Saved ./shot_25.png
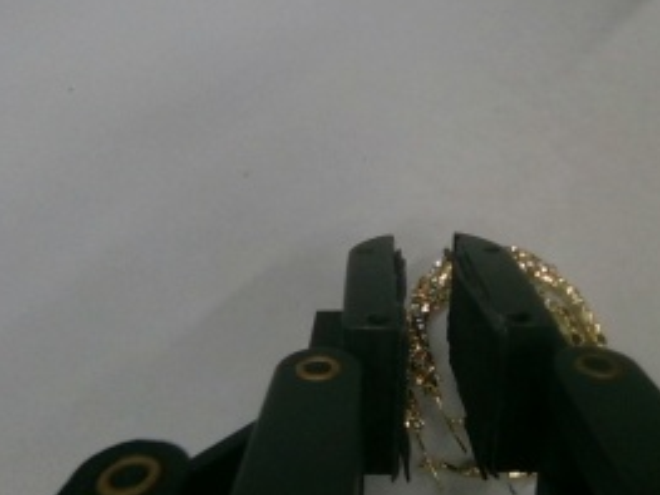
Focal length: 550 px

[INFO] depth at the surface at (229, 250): 126 millimetres
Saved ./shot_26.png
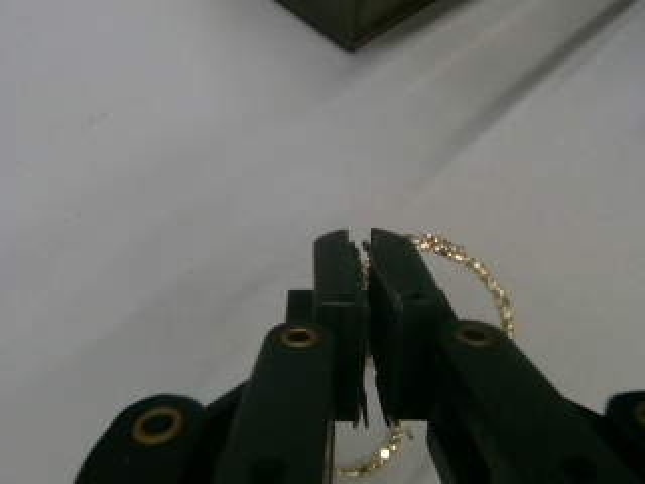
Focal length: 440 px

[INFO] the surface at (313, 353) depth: 69 millimetres
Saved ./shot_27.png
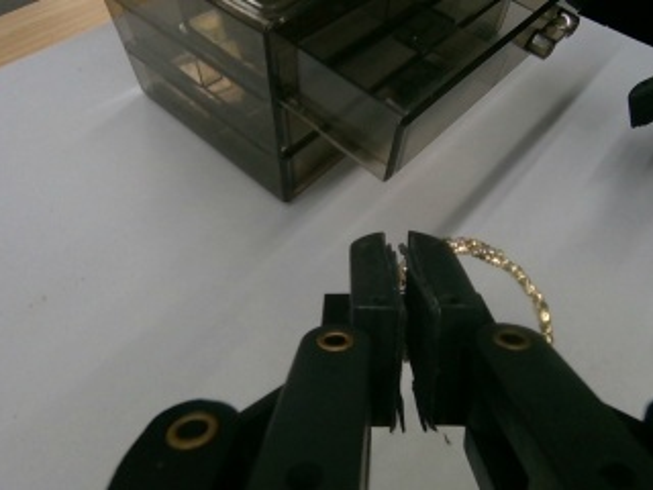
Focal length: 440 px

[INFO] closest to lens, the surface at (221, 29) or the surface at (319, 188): the surface at (221, 29)
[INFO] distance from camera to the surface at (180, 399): 194 millimetres
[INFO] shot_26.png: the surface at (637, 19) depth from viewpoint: 273 millimetres
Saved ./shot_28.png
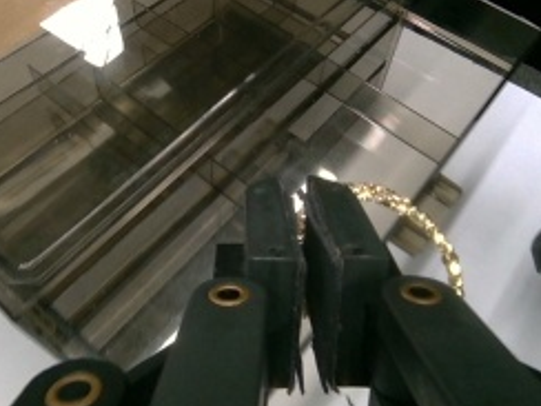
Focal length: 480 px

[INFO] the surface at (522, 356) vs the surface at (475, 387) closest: the surface at (475, 387)
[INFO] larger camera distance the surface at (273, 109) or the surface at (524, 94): the surface at (524, 94)
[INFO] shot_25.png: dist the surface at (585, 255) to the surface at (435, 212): 37 millimetres
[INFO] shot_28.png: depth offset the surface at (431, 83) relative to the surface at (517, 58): 107 millimetres
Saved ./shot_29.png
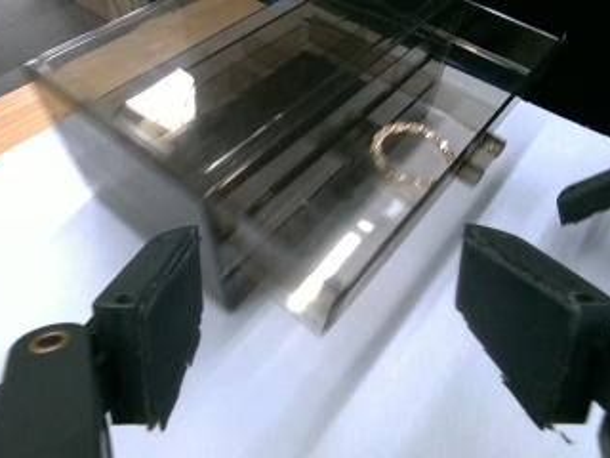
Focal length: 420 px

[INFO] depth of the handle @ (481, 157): 204 millimetres
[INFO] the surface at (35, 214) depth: 268 millimetres
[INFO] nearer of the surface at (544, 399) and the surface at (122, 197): the surface at (544, 399)
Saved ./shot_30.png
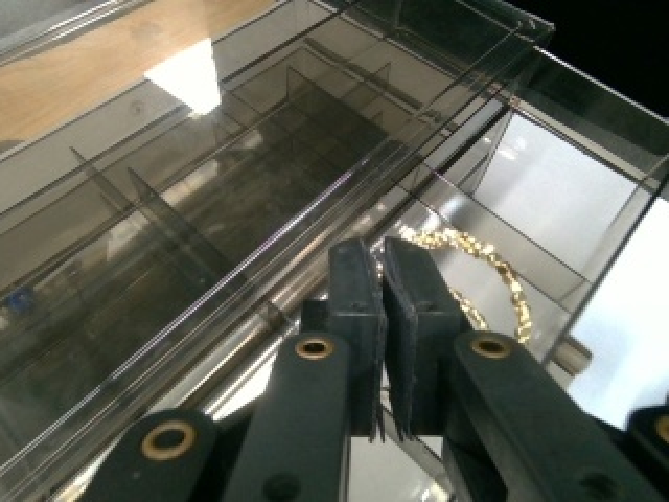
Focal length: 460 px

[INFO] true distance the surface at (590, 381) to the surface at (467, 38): 165 millimetres
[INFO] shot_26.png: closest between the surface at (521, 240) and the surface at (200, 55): the surface at (521, 240)
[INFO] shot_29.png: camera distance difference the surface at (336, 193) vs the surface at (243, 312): 38 millimetres
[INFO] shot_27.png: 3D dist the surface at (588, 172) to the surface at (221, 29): 228 millimetres
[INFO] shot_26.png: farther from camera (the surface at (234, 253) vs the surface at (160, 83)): the surface at (160, 83)
